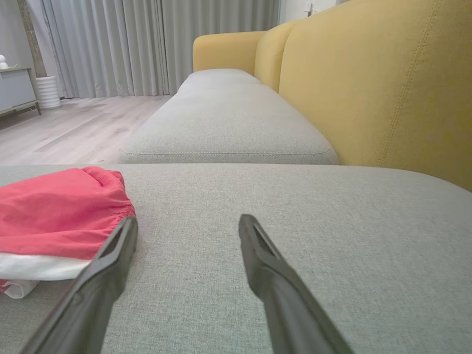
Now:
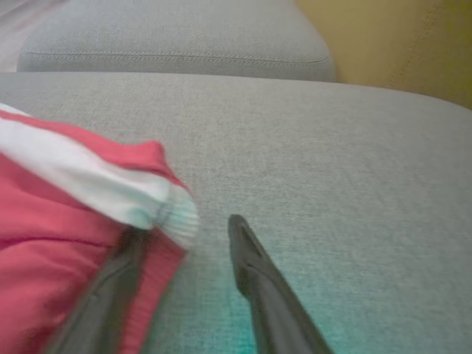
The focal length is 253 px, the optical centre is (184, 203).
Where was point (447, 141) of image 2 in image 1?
[399, 191]
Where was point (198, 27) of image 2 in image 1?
[237, 136]
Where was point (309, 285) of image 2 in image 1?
[311, 243]
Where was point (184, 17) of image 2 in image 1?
[227, 130]
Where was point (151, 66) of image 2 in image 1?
[207, 160]
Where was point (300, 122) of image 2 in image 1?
[306, 184]
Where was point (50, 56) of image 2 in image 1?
[142, 155]
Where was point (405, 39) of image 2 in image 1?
[380, 136]
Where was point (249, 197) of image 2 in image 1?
[280, 213]
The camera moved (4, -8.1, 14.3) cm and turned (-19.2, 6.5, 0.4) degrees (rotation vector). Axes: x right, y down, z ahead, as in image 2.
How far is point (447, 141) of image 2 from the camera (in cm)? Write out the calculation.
In image 1: (399, 191)
Lens distortion: too large to triangulate
Depth by eye ≈ 19.2 cm
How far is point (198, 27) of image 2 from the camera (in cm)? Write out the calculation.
In image 1: (237, 136)
Lens distortion: small
Without the rotation = (237, 136) rotated by (19.2, -6.5, -0.4) degrees = (213, 34)
Disparity in x = 213 - 198 = 15 px
Pixels from centre = 213 - 184 = 29 px
Depth = (focal length · move right - pixels from centre · move ahead) / disparity = (253 · 4 - 29 · 14.3) / 15 = (1012 - 414.7) / 15 = 597.3 / 15 = 39.8 cm
